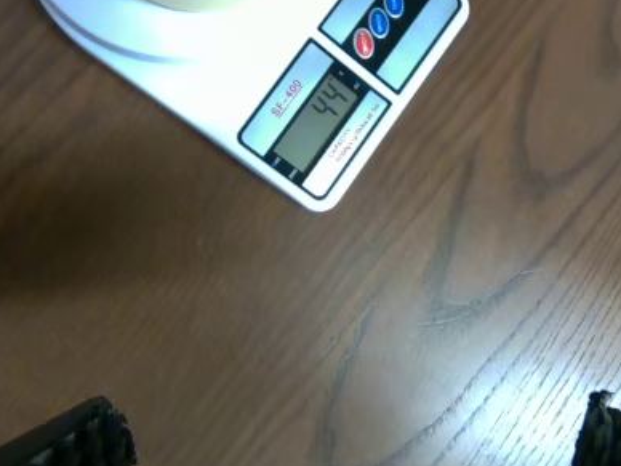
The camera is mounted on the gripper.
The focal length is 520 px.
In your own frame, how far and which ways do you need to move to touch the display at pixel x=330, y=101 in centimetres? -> 1.4 left, 2.2 up and 21.3 forward
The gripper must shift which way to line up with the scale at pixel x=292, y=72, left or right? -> left
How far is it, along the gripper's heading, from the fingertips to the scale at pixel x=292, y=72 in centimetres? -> 21.4
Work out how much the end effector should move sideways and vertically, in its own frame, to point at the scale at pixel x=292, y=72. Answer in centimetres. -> 3.4 left and 3.7 up
